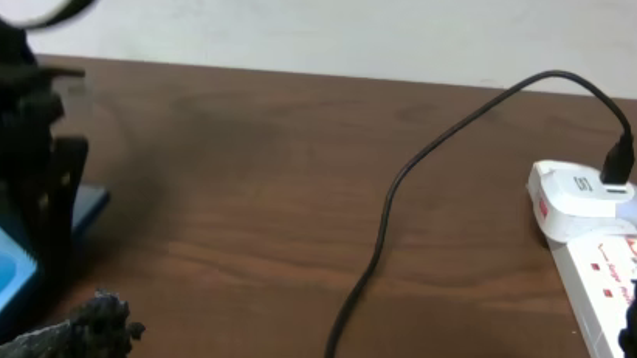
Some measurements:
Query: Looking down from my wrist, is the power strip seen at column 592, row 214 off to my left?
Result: no
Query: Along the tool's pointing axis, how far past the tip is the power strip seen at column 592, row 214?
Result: 8.1 inches
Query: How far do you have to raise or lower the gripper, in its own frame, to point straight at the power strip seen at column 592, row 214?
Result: down by 3.8 inches
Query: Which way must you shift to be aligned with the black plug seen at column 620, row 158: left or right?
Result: right
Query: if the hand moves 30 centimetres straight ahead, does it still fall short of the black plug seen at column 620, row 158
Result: no
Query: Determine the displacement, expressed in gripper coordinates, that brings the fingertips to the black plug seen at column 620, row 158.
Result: right by 6.6 inches / down by 2.6 inches / forward by 8.9 inches
